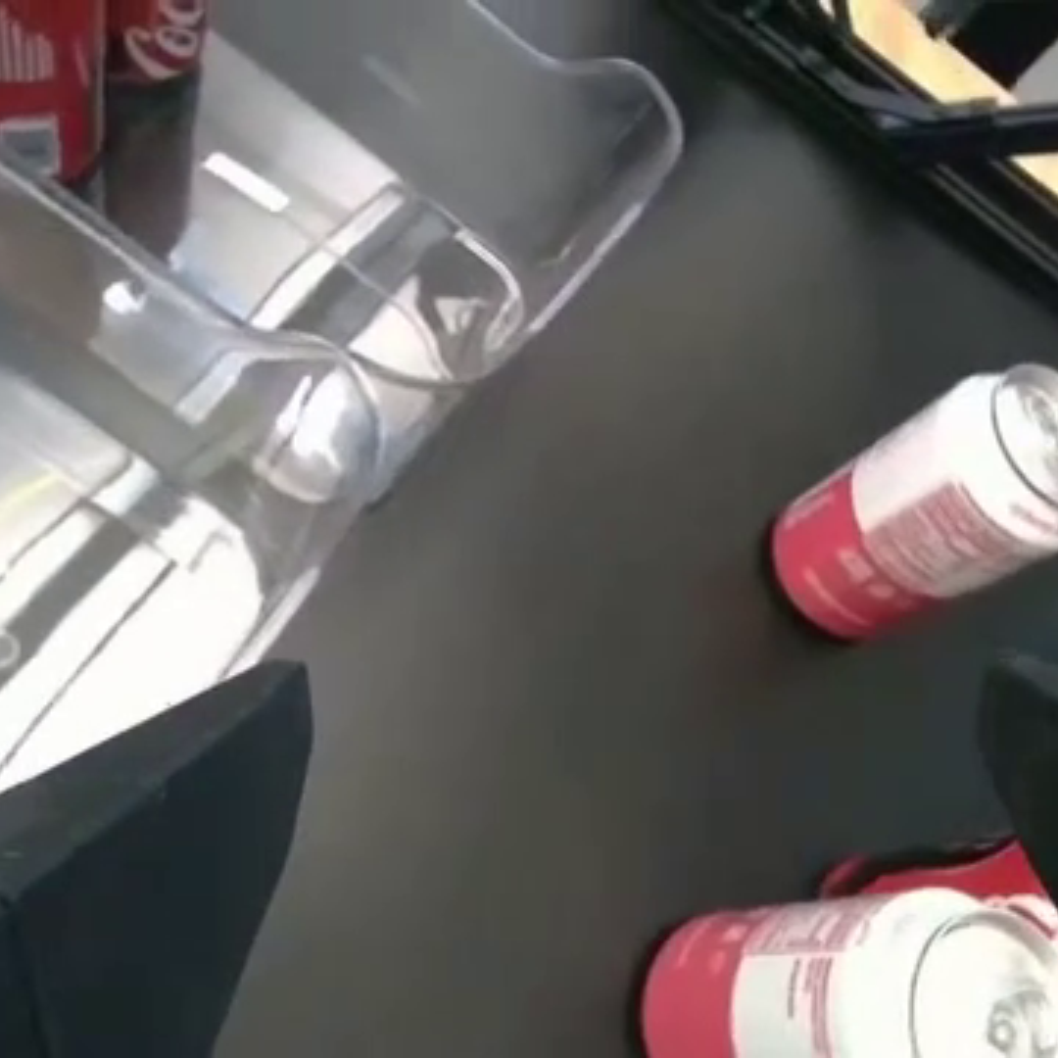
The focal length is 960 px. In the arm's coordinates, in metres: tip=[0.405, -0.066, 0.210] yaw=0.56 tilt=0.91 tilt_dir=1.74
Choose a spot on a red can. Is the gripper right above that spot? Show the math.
Red can: pixel (1, 54)
Going straight down, the gripper lands at: (284, 894)
Error right in the image ≈ -0.120 m
Error up in the image ≈ 0.211 m
Image right, in the arm's axes = (cos(yaw), sin(yaw)) = (cos(0.56), sin(0.56)) = (0.847, 0.531)
Image up, in the arm's axes = (-sin(yaw), cos(yaw)) = (-0.531, 0.847)
Move = error right · image right + error up · image up = -0.120 · (0.847, 0.531) + 0.211 · (-0.531, 0.847) = (-0.214, 0.115) m
Goal = tip + move = (0.405, -0.066) + (-0.214, 0.115) = (0.191, 0.049) m
Distance to move = √((-0.214)² + 0.115²) = 0.243 m
Lined up (within 0.02 m)? 0.243 ≥ 0.02, so no
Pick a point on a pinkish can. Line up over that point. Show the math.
Pinkish can: pixel (974, 495)
Going straight down, the gripper lands at: (284, 894)
Error right in the image ≈ 0.181 m
Error up in the image ≈ 0.118 m
Image right, in the arm's axes = (cos(yaw), sin(yaw)) = (cos(0.56), sin(0.56)) = (0.847, 0.531)
Image up, in the arm's axes = (-sin(yaw), cos(yaw)) = (-0.531, 0.847)
Move = error right · image right + error up · image up = 0.181 · (0.847, 0.531) + 0.118 · (-0.531, 0.847) = (0.091, 0.196) m
Goal = tip + move = (0.405, -0.066) + (0.091, 0.196) = (0.496, 0.130) m
Distance to move = √(0.091² + 0.196²) = 0.216 m
Already lined up (within 0.02 m)? 0.216 ≥ 0.02, so no
